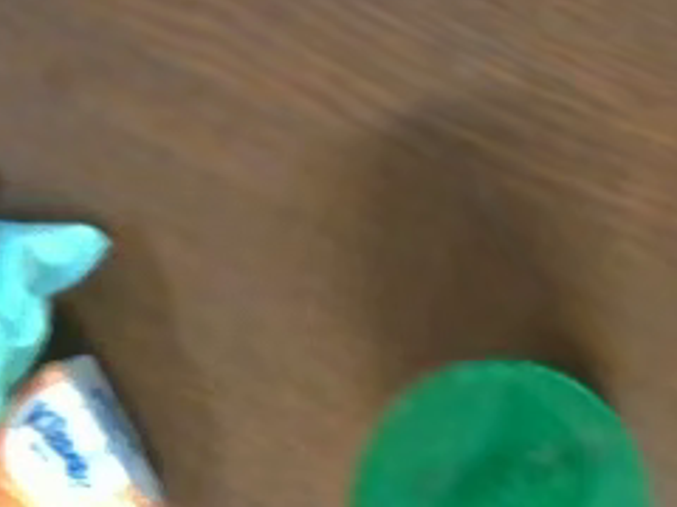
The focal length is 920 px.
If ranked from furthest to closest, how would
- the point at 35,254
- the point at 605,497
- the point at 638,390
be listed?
1. the point at 35,254
2. the point at 638,390
3. the point at 605,497

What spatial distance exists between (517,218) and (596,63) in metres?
0.054

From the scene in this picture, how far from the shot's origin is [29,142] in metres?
0.317

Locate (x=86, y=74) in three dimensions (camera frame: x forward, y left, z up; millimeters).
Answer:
(316, 79, 57)

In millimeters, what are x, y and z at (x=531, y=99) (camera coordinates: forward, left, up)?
(283, -61, 48)

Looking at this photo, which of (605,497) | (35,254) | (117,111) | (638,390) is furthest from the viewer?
(117,111)

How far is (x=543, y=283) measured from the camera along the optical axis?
27.5 centimetres

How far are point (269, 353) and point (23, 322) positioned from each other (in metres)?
0.071

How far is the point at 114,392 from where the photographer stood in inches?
11.83

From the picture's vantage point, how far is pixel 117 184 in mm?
309

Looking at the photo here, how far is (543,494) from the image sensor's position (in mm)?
189

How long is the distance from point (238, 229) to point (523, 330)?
0.312ft

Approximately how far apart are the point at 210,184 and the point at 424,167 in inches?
2.70

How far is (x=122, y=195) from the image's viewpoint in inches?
12.13

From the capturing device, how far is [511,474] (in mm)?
191

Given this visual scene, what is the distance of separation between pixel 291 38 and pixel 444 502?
167mm

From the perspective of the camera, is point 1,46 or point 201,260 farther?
point 1,46

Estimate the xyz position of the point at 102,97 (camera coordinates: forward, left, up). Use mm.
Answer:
(314, 74, 50)

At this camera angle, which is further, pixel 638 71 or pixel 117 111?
pixel 117 111

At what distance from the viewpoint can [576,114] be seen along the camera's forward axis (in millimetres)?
279

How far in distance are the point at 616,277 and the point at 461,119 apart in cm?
6.9

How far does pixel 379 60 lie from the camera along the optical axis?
0.295 meters
